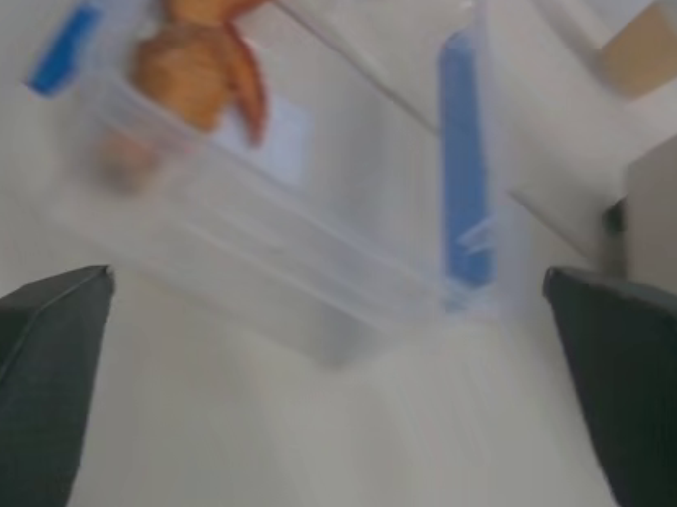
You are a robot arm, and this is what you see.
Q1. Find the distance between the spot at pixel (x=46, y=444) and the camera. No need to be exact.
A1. It's roughly 7 centimetres from the lens.

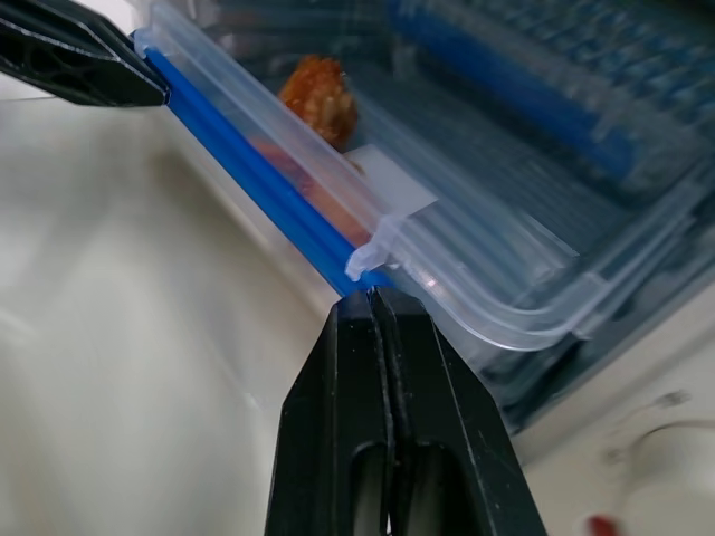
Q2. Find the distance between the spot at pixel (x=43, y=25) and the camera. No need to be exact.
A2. It's roughly 13 centimetres from the lens.

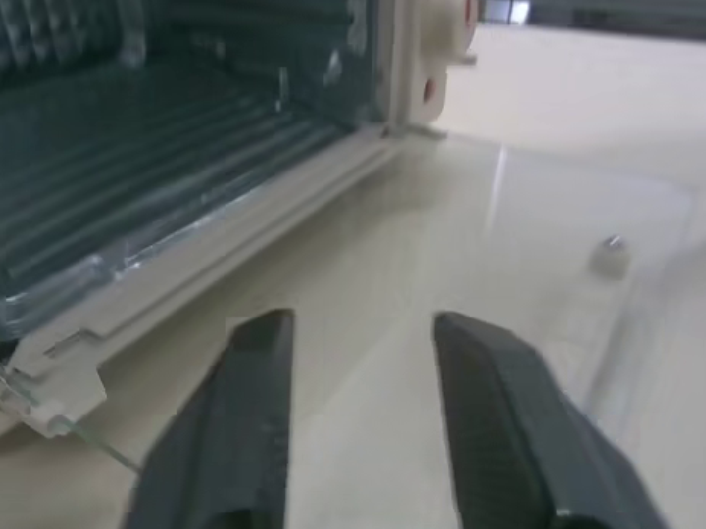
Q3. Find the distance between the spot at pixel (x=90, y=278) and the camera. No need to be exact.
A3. It's roughly 19 centimetres from the lens.

